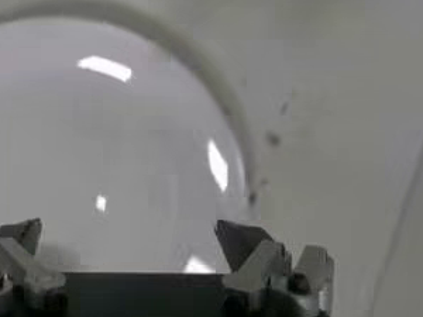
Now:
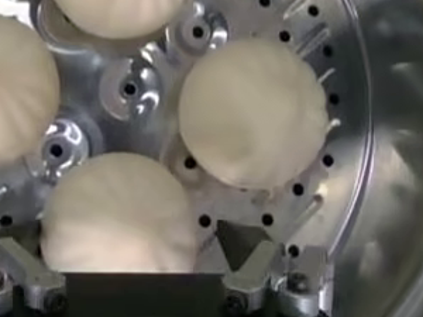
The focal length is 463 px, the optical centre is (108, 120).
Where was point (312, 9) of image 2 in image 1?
out of view
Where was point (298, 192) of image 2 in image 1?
out of view
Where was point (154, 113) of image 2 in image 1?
out of view
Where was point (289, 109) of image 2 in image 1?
out of view
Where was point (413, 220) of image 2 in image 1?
out of view
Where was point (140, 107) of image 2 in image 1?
out of view
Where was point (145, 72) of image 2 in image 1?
out of view
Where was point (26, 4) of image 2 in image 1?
out of view
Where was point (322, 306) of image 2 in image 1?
on the gripper
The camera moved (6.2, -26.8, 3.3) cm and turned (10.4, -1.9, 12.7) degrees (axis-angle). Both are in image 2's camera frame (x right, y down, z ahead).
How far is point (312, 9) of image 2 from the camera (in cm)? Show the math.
Same point in image 1: out of view, so can't triangulate
Estimated depth ≈ 26.8 cm
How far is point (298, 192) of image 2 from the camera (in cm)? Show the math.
Same point in image 1: out of view, so can't triangulate
Estimated depth ≈ 25.8 cm
